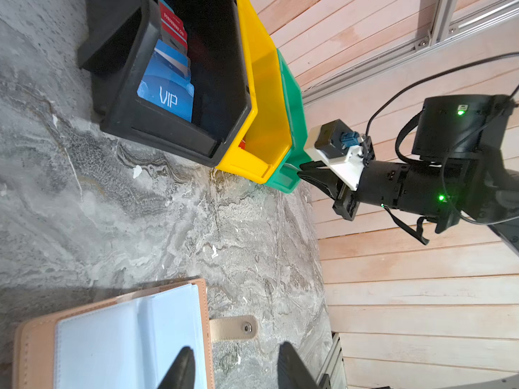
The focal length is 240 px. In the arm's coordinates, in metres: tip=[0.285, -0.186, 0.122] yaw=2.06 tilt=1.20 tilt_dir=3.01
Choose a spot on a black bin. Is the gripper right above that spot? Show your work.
Black bin: at (115, 51)
Going straight down, the gripper lands at: (103, 350)
Offset right in the image ≈ -0.044 m, ignoring height (the point only appears right of the landing spot because of the viewpoint)
Offset up in the image ≈ 0.166 m
Image right, in the arm's axes = (cos(yaw), sin(yaw)) = (cos(2.06), sin(2.06)) = (-0.470, 0.883)
Image up, in the arm's axes = (-sin(yaw), cos(yaw)) = (-0.883, -0.470)
Move = offset right × image right + offset up × image up = -0.044 × (-0.470, 0.883) + 0.166 × (-0.883, -0.470) = (-0.126, -0.117) m
Goal = tip + move = (0.285, -0.186) + (-0.126, -0.117) = (0.159, -0.303) m
Length of the move = √((-0.126)² + (-0.117)²) = 0.172 m
Lined up (within 0.02 m)? 0.172 ≥ 0.02, so no
